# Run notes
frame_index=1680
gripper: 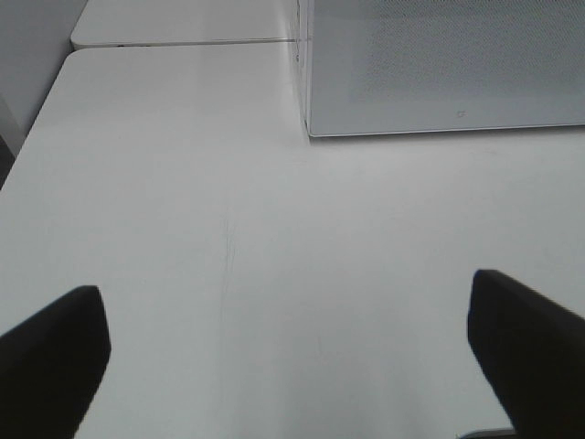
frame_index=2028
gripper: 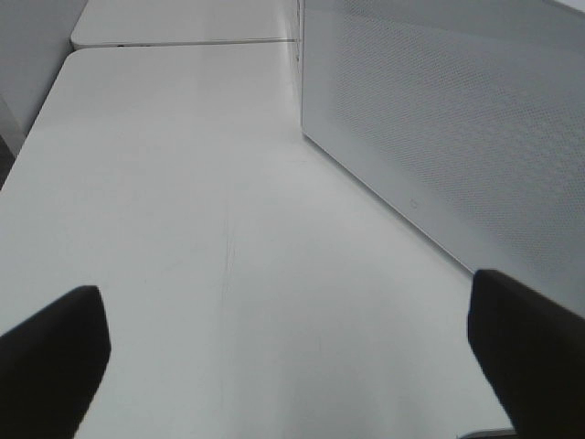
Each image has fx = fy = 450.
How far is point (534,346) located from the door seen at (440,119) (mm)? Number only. 312
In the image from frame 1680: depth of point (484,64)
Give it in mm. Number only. 499
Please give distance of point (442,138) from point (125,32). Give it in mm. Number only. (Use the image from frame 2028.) 637
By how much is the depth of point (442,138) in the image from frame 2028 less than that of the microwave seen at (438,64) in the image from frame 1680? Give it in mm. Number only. 106
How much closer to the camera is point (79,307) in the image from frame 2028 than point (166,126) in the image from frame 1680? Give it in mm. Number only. 497
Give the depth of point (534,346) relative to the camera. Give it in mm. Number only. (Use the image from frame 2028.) 94
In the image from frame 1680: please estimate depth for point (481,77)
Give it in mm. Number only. 510
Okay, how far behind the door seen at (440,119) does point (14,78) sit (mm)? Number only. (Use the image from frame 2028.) 239
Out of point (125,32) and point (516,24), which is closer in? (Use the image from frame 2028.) point (516,24)
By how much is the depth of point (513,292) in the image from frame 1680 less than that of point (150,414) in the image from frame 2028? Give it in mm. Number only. 247
